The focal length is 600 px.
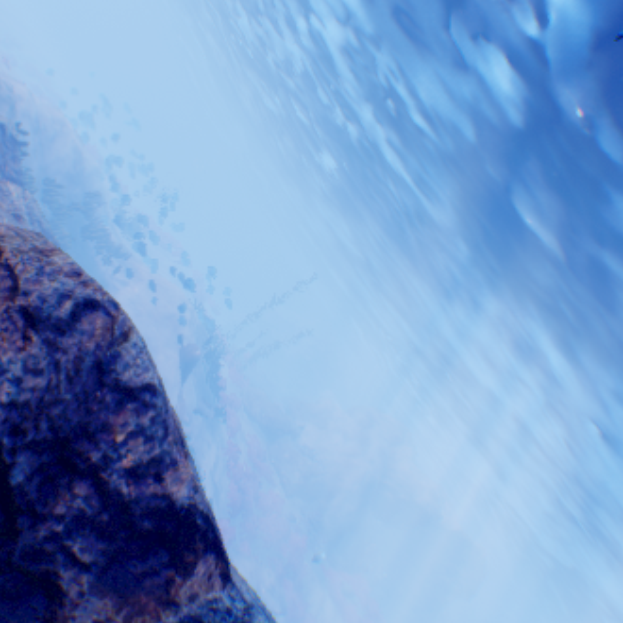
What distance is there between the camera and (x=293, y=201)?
53225 millimetres

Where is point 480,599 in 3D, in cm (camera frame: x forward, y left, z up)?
(6079, -1473, -2579)

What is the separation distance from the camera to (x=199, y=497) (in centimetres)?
359

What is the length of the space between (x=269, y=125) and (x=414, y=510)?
26801mm

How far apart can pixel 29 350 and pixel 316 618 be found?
3090 cm

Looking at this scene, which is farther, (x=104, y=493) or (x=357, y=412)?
(x=357, y=412)

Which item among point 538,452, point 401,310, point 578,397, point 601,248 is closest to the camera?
point 601,248

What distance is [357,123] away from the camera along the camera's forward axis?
22.7m

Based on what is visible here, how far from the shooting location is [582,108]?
1078 centimetres

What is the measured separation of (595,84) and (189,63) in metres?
65.5

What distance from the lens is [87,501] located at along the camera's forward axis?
10.9ft

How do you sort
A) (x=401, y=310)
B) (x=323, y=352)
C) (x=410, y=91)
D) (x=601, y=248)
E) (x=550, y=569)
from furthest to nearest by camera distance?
(x=323, y=352) > (x=550, y=569) > (x=401, y=310) > (x=410, y=91) > (x=601, y=248)

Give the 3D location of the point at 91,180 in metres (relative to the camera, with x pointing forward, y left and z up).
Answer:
(27.57, 10.70, 6.37)

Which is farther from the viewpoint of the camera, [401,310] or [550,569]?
[550,569]

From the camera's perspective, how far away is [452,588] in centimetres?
4432

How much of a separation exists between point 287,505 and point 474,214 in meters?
20.4

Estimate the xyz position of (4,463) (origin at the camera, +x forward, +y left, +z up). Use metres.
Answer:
(2.99, 1.57, -0.77)

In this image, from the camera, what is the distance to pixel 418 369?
145ft

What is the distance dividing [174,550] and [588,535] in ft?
94.0

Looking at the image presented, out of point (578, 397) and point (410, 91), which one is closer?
point (410, 91)

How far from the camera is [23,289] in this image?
3211 millimetres

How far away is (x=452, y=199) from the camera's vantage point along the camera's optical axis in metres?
18.7

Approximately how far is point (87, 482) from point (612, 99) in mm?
9917
